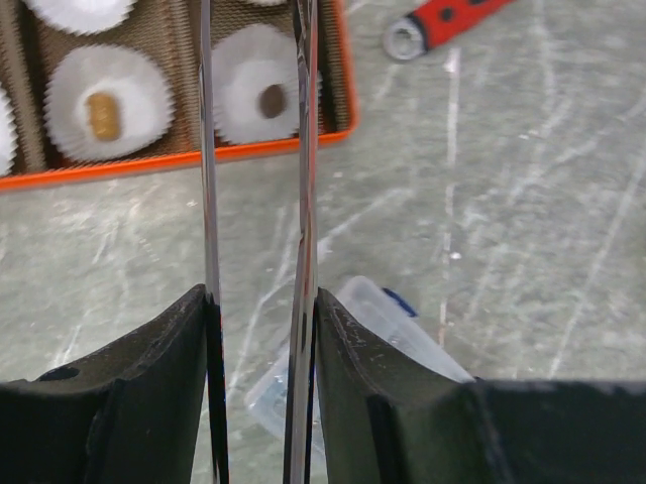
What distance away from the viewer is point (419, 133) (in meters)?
0.375

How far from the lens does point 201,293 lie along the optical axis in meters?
0.130

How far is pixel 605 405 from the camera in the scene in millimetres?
34

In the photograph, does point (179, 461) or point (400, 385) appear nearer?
point (400, 385)

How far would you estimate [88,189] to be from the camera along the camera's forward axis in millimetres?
310

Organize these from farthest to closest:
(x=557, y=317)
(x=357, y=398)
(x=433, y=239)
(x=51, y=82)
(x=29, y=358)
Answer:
(x=557, y=317), (x=433, y=239), (x=29, y=358), (x=51, y=82), (x=357, y=398)

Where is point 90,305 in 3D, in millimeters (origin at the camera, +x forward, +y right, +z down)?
(317, -179, 48)

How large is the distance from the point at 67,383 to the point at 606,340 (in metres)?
0.496

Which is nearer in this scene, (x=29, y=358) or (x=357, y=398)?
(x=357, y=398)

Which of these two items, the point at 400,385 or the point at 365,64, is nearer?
the point at 400,385

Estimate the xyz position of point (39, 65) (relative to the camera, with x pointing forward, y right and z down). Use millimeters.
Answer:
(274, -190, -119)

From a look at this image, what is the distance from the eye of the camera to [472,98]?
0.384 meters

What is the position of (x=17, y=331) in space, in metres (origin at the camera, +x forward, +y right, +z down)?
(0.305, -0.230, 0.067)

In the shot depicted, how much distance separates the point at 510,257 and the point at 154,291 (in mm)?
310

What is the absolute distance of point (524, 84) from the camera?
39.6cm

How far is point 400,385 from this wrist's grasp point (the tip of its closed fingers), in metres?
0.084

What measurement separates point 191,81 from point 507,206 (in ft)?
0.942

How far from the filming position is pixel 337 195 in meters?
0.361

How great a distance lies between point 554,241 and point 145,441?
1.382ft

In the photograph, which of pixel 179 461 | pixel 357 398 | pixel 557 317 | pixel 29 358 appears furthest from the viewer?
pixel 557 317

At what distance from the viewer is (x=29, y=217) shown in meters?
0.301

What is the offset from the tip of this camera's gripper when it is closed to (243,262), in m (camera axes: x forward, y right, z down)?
(0.197, -0.043, -0.002)

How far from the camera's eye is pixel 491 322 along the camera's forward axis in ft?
1.341

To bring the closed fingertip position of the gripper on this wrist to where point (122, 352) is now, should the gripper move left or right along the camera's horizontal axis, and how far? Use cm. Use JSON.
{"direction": "left", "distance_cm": 2.0}

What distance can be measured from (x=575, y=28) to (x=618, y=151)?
4.66 inches

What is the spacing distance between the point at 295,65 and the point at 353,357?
0.286m

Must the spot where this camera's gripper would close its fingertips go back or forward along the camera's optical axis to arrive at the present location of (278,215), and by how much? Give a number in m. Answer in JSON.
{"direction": "forward", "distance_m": 0.201}
